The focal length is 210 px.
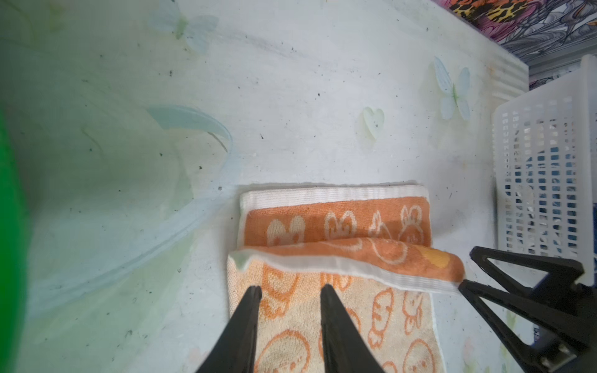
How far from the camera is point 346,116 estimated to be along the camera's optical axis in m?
0.22

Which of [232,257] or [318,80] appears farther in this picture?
[318,80]

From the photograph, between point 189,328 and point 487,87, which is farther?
point 487,87

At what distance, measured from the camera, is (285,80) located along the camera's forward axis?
0.18 metres

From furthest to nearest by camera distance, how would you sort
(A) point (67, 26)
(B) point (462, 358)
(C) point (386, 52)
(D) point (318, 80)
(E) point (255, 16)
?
(B) point (462, 358), (C) point (386, 52), (D) point (318, 80), (E) point (255, 16), (A) point (67, 26)

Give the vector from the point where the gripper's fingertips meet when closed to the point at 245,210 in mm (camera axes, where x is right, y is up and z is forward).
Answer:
(-34, 29, 67)

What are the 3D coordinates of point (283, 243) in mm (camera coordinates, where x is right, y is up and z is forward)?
(-7, -50, 177)

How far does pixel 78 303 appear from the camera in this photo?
11.9cm

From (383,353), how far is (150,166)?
291 mm

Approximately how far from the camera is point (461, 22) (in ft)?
1.09

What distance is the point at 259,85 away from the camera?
0.17 metres

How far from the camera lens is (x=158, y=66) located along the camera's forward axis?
0.14 m

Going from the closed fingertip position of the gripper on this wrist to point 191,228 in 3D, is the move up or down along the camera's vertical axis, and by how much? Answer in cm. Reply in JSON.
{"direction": "up", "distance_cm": 1.9}

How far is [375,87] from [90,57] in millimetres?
244

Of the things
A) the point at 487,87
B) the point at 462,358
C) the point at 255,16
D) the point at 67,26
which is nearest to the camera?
the point at 67,26

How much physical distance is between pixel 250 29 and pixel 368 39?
140 millimetres

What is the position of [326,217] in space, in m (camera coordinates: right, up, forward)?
(0.034, -0.034, 0.201)

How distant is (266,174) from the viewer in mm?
174

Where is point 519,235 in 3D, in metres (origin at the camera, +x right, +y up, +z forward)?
(0.377, -0.086, 0.346)

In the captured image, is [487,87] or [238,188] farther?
[487,87]

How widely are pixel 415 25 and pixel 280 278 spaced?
331 millimetres

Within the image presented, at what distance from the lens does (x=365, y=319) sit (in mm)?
220

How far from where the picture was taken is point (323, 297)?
0.285 ft

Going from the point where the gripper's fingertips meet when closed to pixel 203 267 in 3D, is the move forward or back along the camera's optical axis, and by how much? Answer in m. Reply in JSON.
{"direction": "forward", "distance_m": 0.056}

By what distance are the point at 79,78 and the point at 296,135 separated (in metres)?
0.14

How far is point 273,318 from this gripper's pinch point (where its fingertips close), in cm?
9.5

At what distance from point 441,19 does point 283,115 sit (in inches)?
12.07
